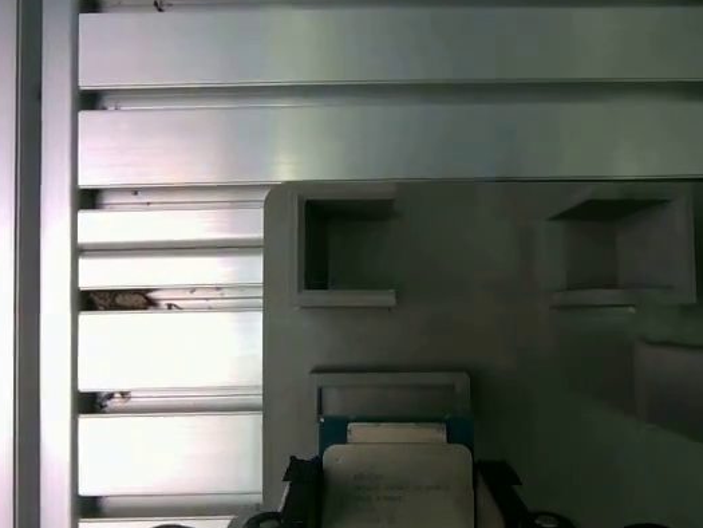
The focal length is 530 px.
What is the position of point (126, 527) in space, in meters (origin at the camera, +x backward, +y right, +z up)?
(-0.202, -0.087, -0.101)

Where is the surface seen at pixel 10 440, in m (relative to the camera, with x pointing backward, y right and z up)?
(-0.204, -0.131, -0.068)

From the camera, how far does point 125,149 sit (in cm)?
21.1

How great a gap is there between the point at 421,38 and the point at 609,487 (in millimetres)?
189

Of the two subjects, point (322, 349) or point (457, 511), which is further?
point (322, 349)

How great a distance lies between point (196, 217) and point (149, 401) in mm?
74

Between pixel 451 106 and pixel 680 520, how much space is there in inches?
7.16

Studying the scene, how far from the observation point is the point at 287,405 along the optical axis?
0.649ft

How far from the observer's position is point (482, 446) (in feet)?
0.641

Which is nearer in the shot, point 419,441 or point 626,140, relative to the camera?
point 419,441

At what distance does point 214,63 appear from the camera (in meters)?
0.213

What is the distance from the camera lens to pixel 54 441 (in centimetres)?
20.5

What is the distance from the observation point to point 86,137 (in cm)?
21.2

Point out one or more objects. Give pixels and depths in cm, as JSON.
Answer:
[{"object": "grey fixture plate", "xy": [501, 351], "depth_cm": 19.8}, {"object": "cpu", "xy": [395, 507], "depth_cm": 14.2}]

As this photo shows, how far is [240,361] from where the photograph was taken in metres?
0.205

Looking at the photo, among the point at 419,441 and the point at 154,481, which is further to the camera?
the point at 154,481

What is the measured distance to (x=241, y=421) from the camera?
20.3 cm
